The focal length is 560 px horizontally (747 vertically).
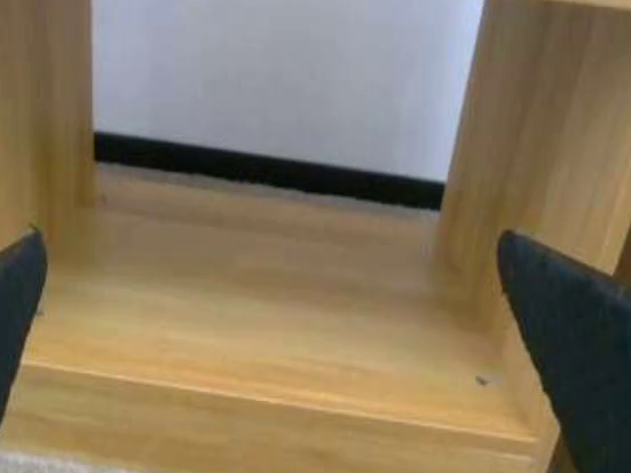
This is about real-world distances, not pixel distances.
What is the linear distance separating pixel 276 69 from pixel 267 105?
2.24 inches

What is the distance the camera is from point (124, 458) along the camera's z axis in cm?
55.2

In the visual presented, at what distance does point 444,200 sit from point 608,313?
0.796m

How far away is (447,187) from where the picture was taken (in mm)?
882

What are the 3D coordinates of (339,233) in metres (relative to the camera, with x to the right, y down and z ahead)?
(0.031, -0.004, 0.833)

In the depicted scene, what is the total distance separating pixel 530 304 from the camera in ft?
0.396

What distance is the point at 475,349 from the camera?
668mm

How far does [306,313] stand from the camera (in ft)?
2.173

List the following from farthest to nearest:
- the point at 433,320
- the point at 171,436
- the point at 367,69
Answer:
the point at 367,69, the point at 433,320, the point at 171,436

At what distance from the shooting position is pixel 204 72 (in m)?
1.076

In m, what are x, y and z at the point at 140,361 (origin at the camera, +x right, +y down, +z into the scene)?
(-0.179, 0.095, 0.544)

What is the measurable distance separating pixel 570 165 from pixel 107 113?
0.851 meters

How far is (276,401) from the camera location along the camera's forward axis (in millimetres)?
540

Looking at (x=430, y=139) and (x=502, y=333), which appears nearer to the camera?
(x=502, y=333)

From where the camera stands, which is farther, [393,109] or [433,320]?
[393,109]

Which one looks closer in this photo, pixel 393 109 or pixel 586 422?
pixel 586 422

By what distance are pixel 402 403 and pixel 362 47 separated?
65.2cm

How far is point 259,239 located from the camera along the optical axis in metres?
0.779

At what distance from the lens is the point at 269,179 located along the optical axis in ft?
3.761

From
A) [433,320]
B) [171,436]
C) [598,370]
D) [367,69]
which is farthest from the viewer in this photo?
[367,69]

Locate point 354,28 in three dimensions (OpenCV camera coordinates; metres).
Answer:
(0.068, -0.294, 1.077)

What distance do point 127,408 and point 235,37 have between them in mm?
674

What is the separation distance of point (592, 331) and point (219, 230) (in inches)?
27.43
